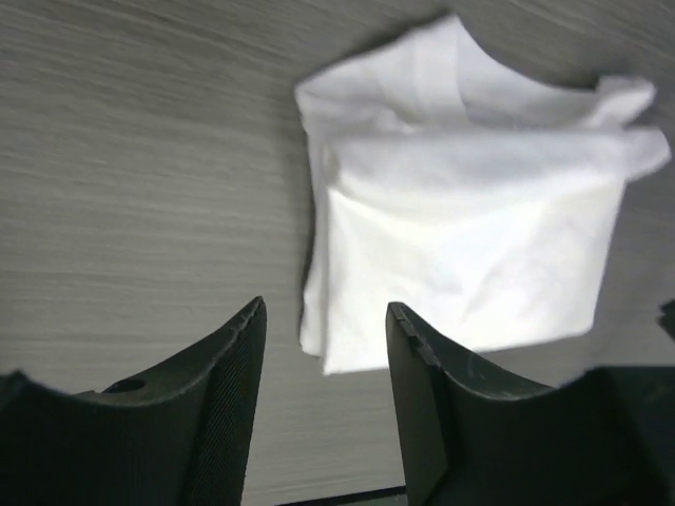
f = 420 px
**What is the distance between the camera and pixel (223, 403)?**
Around 8.6 cm

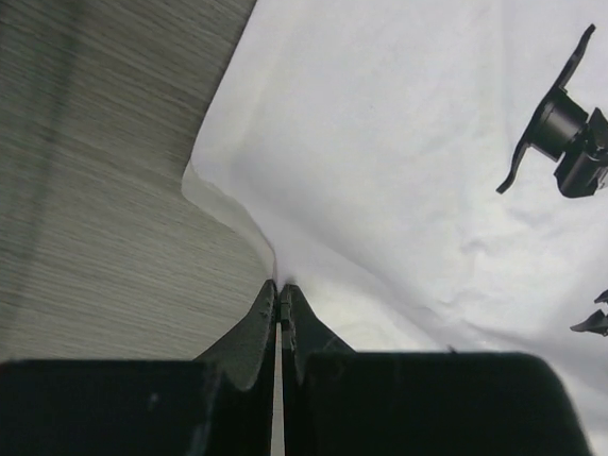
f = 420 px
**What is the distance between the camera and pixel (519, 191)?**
Around 30.9 cm

